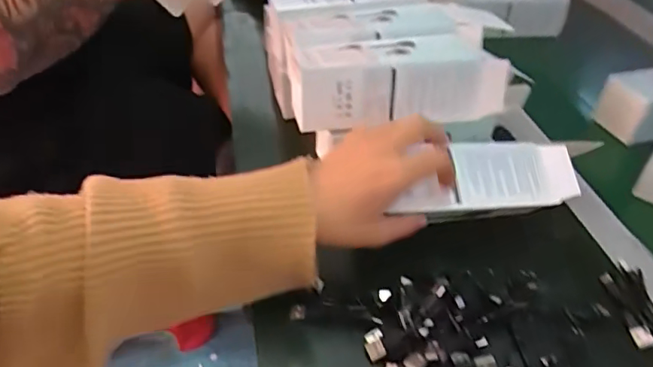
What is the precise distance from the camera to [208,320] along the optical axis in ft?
4.03

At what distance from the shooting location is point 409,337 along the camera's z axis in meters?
0.37

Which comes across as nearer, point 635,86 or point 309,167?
point 309,167

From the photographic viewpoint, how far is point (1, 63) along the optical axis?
1.853 feet

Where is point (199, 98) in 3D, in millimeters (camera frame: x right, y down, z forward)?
(-235, -157, 997)

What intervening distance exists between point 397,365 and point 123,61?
2.514 ft

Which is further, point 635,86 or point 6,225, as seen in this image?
point 635,86

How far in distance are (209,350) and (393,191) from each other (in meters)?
0.95

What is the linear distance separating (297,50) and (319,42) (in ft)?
0.09

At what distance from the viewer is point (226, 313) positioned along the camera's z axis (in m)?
1.25

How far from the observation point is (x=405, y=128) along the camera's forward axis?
400 mm

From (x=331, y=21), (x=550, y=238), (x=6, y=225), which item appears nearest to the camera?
(x=6, y=225)

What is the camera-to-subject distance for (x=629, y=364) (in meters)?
0.38

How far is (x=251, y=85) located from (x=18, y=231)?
0.47 m

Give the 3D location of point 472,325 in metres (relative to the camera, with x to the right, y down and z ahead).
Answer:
(0.104, 0.101, 0.383)

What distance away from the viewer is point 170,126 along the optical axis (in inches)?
40.91

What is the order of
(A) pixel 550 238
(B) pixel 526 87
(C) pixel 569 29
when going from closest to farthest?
(A) pixel 550 238 → (B) pixel 526 87 → (C) pixel 569 29

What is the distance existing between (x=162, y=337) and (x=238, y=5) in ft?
2.50

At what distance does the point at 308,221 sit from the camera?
36.1 cm

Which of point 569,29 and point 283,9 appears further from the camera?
point 569,29

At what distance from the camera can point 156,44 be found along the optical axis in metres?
0.91

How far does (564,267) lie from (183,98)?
0.76 meters

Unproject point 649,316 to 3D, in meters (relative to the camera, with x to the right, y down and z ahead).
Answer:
(0.246, 0.101, 0.409)
